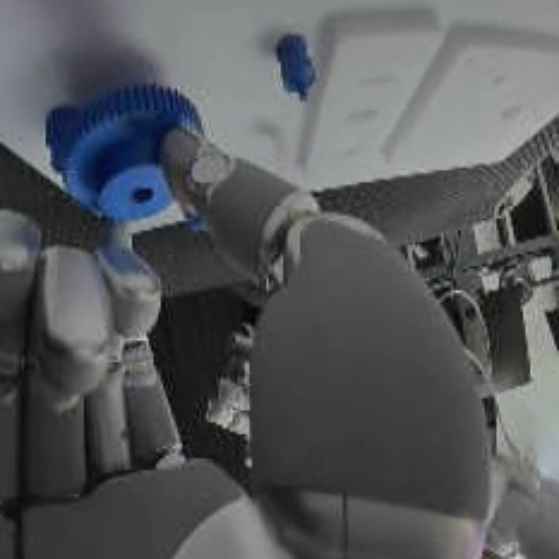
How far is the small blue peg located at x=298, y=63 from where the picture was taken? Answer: Roughly 0.120 metres from the viewpoint.
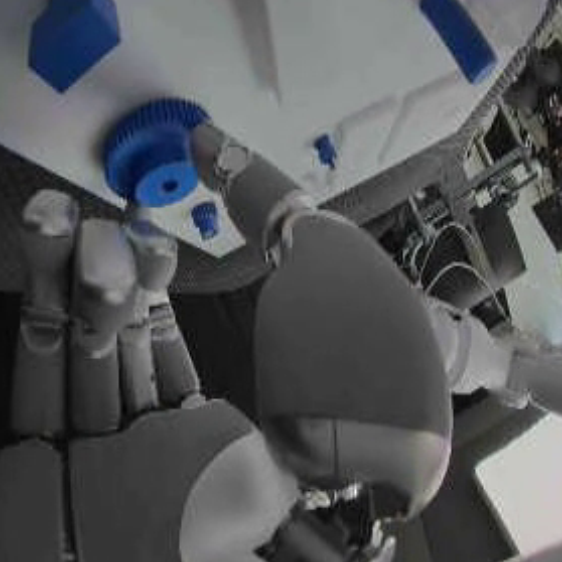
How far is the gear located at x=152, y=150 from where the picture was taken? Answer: Roughly 0.101 metres from the viewpoint.
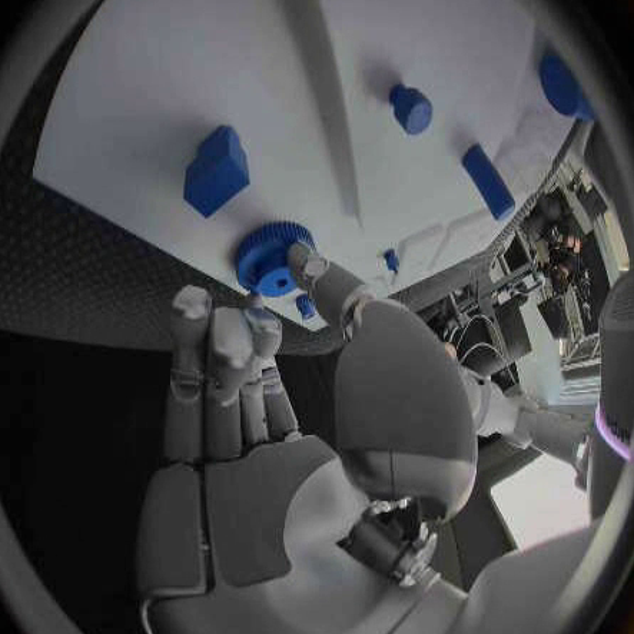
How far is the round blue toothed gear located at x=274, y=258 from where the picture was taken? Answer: Roughly 0.118 metres from the viewpoint.
